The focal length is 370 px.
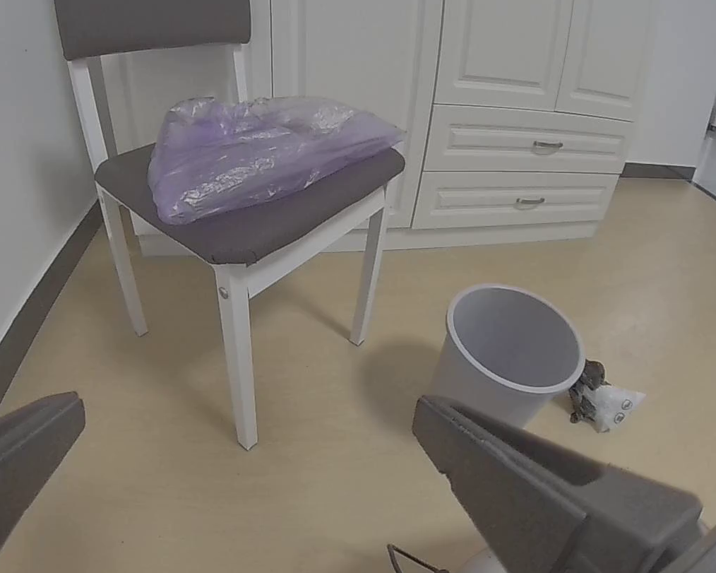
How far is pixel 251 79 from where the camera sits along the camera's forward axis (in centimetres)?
70.4

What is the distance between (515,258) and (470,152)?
0.40 metres

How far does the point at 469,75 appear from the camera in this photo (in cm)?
83.3

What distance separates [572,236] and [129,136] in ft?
4.84

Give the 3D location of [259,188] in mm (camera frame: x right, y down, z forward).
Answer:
(-95, -96, 344)

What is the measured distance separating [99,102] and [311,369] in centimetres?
82.5

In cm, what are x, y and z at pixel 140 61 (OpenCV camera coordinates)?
(-45.2, -48.8, 59.7)

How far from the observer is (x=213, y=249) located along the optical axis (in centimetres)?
32.6

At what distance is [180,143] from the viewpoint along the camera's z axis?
1.214 feet

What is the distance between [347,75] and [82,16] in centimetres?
57.7

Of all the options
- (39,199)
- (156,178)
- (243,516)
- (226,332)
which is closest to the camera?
(156,178)

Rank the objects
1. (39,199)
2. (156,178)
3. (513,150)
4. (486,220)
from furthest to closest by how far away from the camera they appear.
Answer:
(486,220)
(513,150)
(39,199)
(156,178)

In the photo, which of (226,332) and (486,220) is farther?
(486,220)

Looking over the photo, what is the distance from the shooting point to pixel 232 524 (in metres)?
0.51

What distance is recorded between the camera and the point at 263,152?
13.73 inches

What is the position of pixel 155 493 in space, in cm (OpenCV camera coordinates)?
(-30.3, 35.7, 50.9)

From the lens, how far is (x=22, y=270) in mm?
607

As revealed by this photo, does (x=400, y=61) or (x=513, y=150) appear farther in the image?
(x=513, y=150)

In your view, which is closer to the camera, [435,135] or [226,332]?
[226,332]

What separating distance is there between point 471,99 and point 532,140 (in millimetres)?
251

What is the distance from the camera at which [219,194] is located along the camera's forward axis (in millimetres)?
311

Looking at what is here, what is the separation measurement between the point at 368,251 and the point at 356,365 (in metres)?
0.26

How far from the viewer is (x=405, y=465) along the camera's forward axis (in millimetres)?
639
